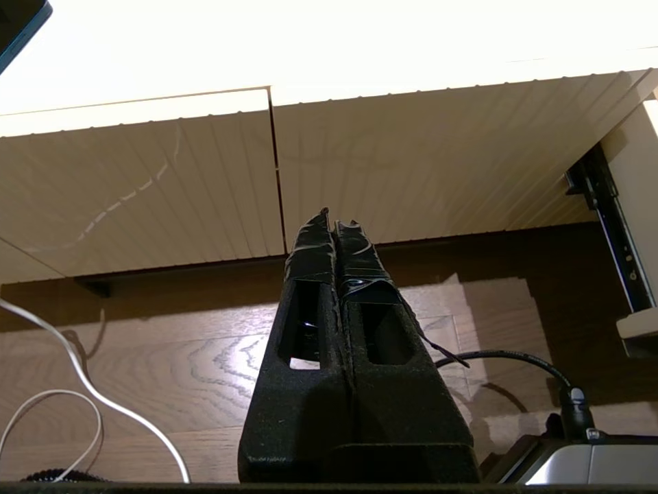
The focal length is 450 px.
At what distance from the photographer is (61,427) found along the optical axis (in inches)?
25.35

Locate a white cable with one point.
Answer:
(53, 330)

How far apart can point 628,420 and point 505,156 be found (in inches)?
19.34

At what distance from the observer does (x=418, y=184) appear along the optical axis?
1.605ft

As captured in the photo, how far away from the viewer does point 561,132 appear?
0.43m

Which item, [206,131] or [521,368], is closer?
[206,131]

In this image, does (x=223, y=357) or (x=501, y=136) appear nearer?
(x=501, y=136)

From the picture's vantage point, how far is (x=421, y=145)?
16.65 inches

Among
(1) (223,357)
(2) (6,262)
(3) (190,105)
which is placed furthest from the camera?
(1) (223,357)

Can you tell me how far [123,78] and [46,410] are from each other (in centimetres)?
56.8

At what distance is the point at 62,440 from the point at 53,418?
0.124ft

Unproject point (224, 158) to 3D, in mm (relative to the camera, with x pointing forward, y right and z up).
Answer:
(400, -96, 80)

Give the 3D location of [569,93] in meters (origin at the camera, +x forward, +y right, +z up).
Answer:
(0.378, 0.193, 0.123)

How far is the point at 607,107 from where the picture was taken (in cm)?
40.2

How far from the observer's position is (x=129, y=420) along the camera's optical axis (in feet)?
2.14

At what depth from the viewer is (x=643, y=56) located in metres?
0.37

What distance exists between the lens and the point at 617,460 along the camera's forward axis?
0.45 metres

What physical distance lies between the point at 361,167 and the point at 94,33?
0.868 feet

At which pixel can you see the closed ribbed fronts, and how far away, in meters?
[177, 192], 0.445 meters
